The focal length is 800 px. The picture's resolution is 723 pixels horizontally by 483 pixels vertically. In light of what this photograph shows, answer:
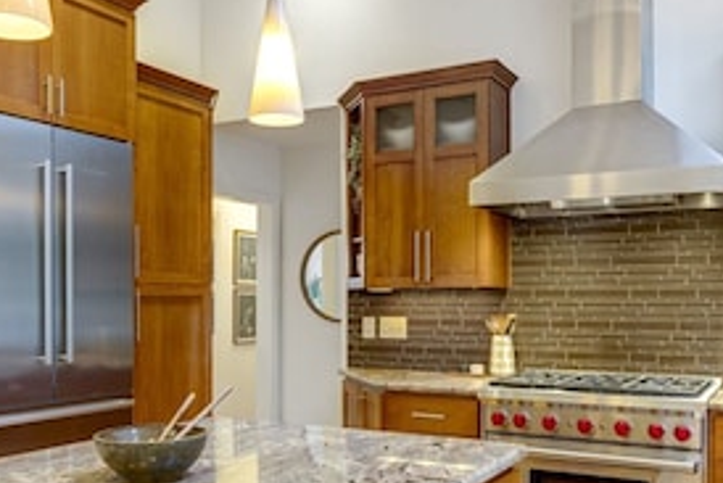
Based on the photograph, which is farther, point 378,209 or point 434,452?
point 378,209

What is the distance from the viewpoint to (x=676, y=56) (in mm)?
3775

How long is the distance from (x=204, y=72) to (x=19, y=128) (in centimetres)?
212

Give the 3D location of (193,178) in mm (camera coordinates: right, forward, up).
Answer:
(-885, 4247, 316)

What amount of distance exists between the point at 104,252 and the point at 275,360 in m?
2.56

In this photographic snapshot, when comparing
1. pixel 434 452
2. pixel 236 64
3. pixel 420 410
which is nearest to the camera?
pixel 434 452

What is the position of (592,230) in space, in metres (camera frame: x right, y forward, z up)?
(1.11, 3.88, 0.03)

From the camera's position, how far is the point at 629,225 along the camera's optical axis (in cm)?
379

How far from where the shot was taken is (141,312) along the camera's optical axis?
381 centimetres

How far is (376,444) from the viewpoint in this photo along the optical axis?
194cm

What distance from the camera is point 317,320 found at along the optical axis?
5.60 meters

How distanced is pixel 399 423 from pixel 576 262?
1.18 meters

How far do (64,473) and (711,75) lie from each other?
3.23 m

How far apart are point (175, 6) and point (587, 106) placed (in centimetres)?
261

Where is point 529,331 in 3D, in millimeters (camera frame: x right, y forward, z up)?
(840, 3987, -463)

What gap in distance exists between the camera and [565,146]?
138 inches

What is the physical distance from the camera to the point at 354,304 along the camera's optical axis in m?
4.56

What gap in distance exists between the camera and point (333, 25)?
4.68 m

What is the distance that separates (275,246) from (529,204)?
2577 millimetres

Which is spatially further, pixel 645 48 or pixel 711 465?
pixel 645 48

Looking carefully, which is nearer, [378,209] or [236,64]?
[378,209]

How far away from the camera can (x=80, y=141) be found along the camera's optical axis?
332cm

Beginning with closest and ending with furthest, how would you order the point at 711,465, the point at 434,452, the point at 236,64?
the point at 434,452 → the point at 711,465 → the point at 236,64
